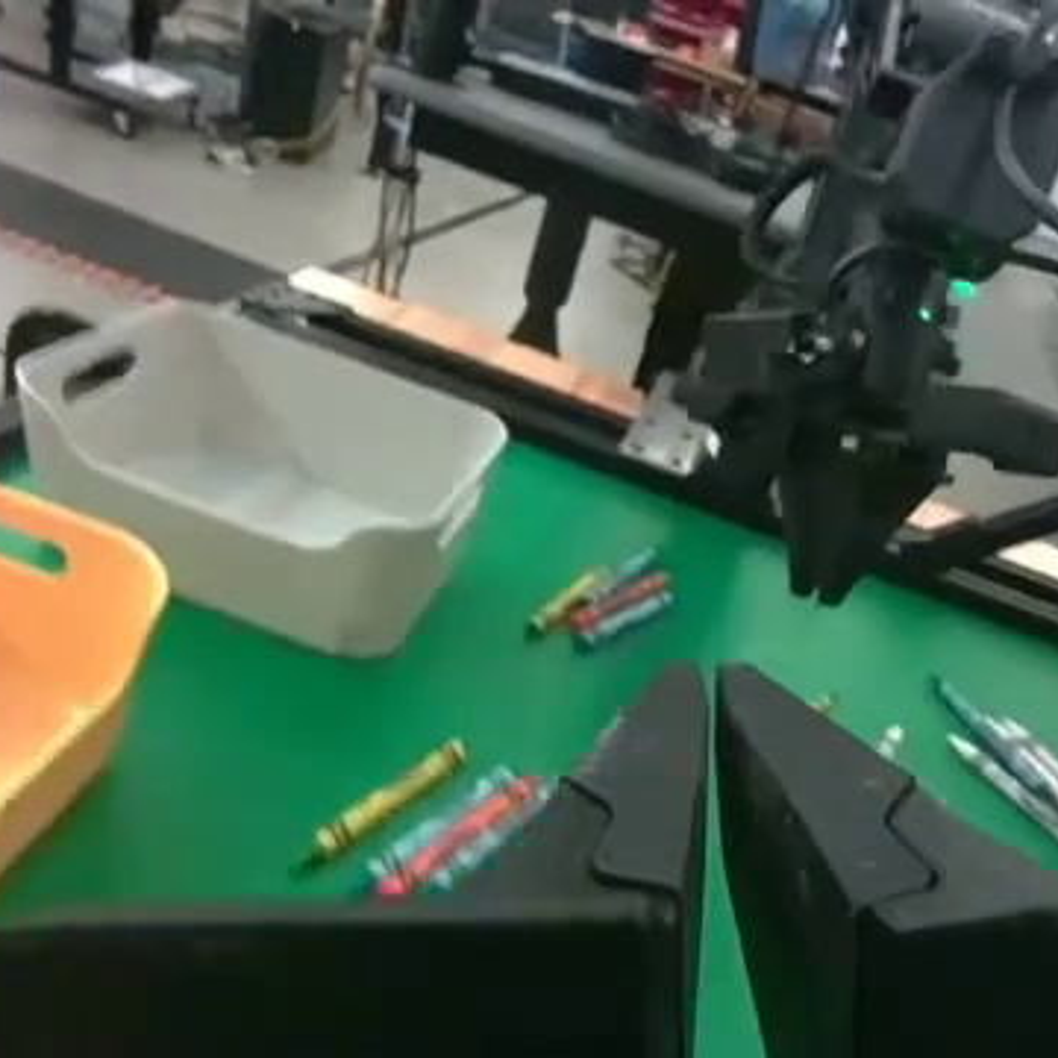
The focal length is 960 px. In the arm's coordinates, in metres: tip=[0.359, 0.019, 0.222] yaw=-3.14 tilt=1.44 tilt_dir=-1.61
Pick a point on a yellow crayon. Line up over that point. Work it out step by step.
Yellow crayon: pixel (386, 803)
Where the gripper would land: below the picture
Gap right in the picture ≈ -0.038 m
Gap up in the picture ≈ 0.185 m
Picture right, in the arm's axes = (cos(yaw), sin(yaw)) = (cos(-3.14), sin(-3.14)) = (-1.000, -0.002)
Picture up, in the arm's axes = (-sin(yaw), cos(yaw)) = (0.002, -1.000)
Move = gap right × picture right + gap up × picture up = -0.038 × (-1.000, -0.002) + 0.185 × (0.002, -1.000) = (0.038, -0.185) m
Goal = tip + move = (0.359, 0.019) + (0.038, -0.185) = (0.397, -0.166) m
Distance to move = √(0.038² + (-0.185)²) = 0.189 m
Lined up before moving (within 0.02 m)? 0.189 ≥ 0.02, so no
